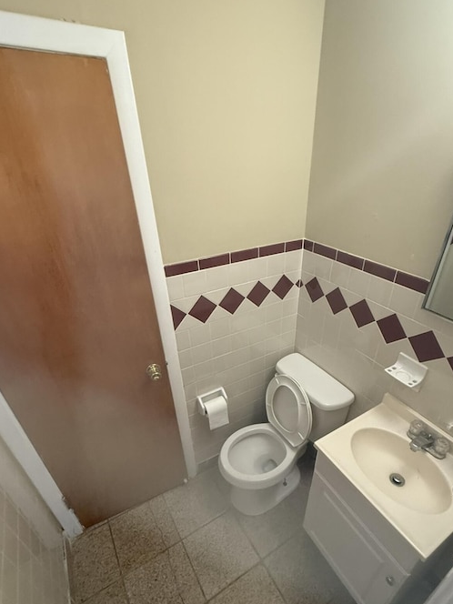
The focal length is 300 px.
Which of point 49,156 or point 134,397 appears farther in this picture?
point 134,397

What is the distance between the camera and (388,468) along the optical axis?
3.48 ft

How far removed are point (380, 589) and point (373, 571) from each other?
61mm

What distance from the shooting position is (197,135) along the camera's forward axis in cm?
112

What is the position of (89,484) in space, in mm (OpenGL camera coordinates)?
(-650, -883, -1374)

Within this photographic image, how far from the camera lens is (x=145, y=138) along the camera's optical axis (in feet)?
3.46

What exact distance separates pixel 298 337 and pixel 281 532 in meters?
1.03

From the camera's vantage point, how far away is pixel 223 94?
111cm

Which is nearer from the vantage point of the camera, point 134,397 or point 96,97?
point 96,97

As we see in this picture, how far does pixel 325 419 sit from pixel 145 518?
3.65ft

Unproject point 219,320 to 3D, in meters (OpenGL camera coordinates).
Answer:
(-0.02, -0.10, -1.41)

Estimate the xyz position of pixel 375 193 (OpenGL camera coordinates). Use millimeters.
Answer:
(552, 388, -1107)

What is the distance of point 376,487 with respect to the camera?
92 cm

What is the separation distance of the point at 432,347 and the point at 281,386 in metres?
0.76

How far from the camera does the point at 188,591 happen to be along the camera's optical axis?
1.21 meters

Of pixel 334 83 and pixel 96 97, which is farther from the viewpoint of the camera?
pixel 334 83

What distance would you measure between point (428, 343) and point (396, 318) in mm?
144

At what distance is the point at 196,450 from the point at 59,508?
0.69 meters

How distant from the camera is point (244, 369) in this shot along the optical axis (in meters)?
1.61

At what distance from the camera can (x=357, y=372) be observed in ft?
4.35

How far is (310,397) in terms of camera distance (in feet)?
4.51
